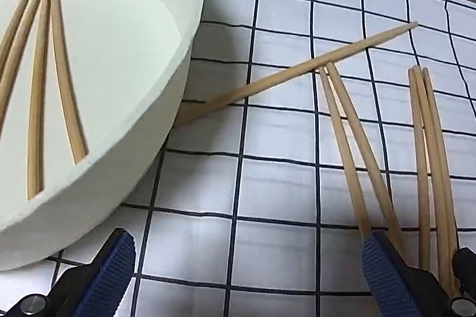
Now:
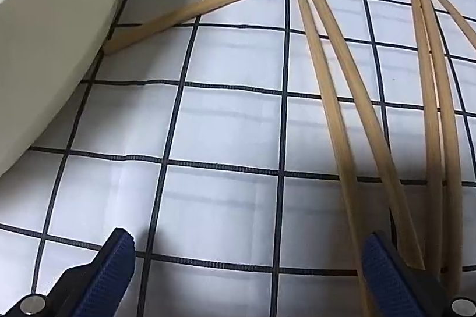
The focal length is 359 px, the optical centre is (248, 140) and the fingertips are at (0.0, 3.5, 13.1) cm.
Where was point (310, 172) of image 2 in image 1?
[339, 224]
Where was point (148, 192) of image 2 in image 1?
[222, 240]
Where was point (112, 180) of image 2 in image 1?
[192, 231]
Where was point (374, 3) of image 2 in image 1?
[380, 87]
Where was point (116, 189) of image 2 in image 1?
[197, 238]
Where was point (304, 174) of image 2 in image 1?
[335, 225]
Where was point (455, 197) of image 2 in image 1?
[440, 240]
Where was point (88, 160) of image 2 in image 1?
[171, 216]
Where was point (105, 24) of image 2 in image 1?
[180, 105]
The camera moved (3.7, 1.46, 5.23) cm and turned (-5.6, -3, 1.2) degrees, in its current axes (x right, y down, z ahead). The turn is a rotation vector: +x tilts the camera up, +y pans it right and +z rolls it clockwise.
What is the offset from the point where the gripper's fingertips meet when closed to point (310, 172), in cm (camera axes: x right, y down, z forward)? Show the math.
Match in image 1: (339, 224)
Lens distortion: too large to triangulate
Depth ≈ 14.4 cm
Right of the camera = (x − centre x) × depth ÷ focal length = (310 − 248) × 14.4 ÷ 359 = 2.5 cm
Down from the camera = (y − centre y) × depth ÷ focal length = (172 − 140) × 14.4 ÷ 359 = 1.3 cm
Offset = (right, down, depth) − fingertips = (2.5, 1.3, 14.4) − (0.0, 3.5, 13.1) = (2.5, -2.2, 1.3) cm
Between the fingers? no
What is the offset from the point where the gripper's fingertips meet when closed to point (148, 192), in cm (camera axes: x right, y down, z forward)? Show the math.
Match in image 1: (222, 240)
Lens distortion: small
Corrected for the turn = (222, 240) rotated by (5.6, 3, -1.2) degrees = (243, 203)
Disparity in x = 243 − 148 = 95 px
Pixels from centre = 243 − 248 = -5 px
Depth = (focal length × move right − pixels from centre × move ahead) ÷ disparity = (359 × 3.7 − (-5) × 5.23) ÷ 95 = (1328.3 − (-26.15)) ÷ 95 = 1354.45 ÷ 95 = 14.3 cm
Right of the camera ≈ -4.2 cm
Down from the camera ≈ 2.2 cm
Offset = (right, down, depth) − fingertips = (-4.2, 2.2, 14.3) − (0.0, 3.5, 13.1) = (-4.2, -1.3, 1.2) cm
Between the fingers? no
